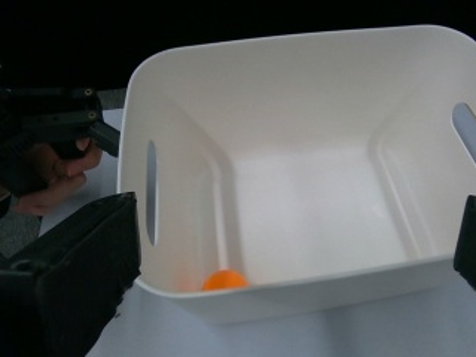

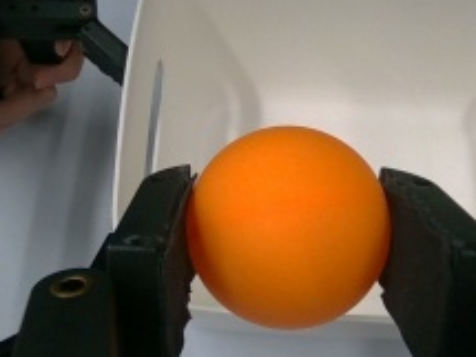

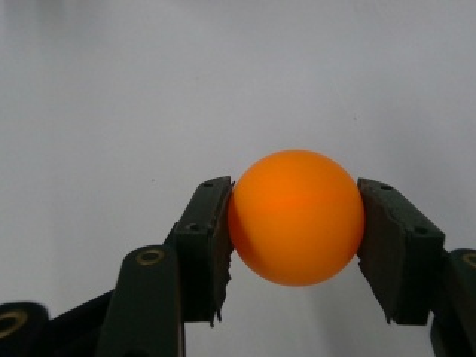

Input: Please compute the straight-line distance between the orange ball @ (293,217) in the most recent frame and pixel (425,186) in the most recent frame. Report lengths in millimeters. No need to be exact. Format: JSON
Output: {"result_mm": 131}
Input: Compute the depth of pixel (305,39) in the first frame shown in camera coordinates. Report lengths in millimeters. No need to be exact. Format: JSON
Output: {"result_mm": 247}
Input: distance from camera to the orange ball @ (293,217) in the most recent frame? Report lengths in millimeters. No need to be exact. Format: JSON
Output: {"result_mm": 78}
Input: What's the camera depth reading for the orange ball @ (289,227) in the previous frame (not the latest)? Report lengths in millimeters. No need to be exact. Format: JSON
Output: {"result_mm": 82}
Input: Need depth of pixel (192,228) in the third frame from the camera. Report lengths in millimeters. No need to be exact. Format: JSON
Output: {"result_mm": 74}
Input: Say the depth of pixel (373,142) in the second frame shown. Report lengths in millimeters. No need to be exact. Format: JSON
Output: {"result_mm": 353}
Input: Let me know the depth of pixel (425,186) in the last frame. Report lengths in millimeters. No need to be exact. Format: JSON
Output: {"result_mm": 172}
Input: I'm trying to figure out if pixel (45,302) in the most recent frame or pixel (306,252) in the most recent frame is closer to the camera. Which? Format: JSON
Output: {"result": "pixel (306,252) in the most recent frame"}
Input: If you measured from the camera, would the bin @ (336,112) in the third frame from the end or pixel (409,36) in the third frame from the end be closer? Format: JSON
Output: {"result": "pixel (409,36) in the third frame from the end"}
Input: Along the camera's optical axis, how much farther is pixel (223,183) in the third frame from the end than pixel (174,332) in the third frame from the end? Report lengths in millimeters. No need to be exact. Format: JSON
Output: {"result_mm": 70}
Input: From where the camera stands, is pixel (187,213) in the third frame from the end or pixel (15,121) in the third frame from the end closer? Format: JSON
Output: {"result": "pixel (15,121) in the third frame from the end"}
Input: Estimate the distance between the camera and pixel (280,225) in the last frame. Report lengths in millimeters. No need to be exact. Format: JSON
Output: {"result_mm": 79}
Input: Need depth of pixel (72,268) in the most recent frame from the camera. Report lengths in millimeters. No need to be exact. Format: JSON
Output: {"result_mm": 181}
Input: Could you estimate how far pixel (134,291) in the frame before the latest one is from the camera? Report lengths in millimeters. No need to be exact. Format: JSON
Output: {"result_mm": 72}
